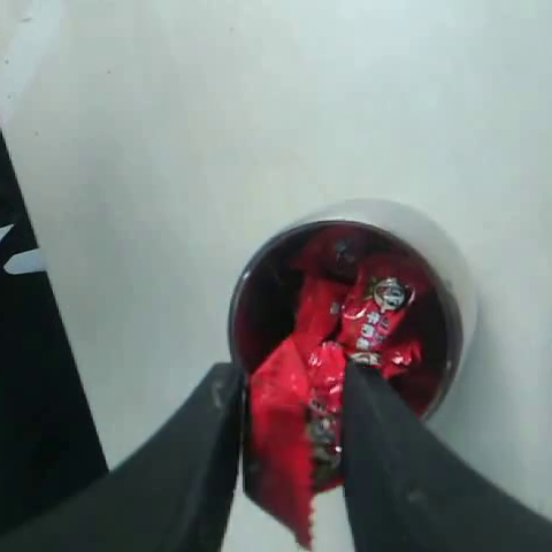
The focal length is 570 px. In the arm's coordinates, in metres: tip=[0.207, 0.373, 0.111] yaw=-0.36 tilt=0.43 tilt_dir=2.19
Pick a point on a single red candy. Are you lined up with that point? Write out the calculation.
Single red candy: at (280, 444)
Going straight down, the gripper lands at: (294, 403)
Error right in the image ≈ 0.001 m
Error up in the image ≈ -0.003 m
Image right, in the arm's axes = (cos(yaw), sin(yaw)) = (cos(-0.36), sin(-0.36)) = (0.936, -0.352)
Image up, in the arm's axes = (-sin(yaw), cos(yaw)) = (0.352, 0.936)
Move = error right × image right + error up × image up = 0.001 × (0.936, -0.352) + (-0.003) × (0.352, 0.936) = (0.000, -0.003) m
Target = tip + move = (0.207, 0.373) + (0.000, -0.003) = (0.207, 0.370) m
Length of the move = √(0.000² + (-0.003)²) = 0.003 m
Lined up (within 0.02 m)? 0.003 < 0.02, so yes
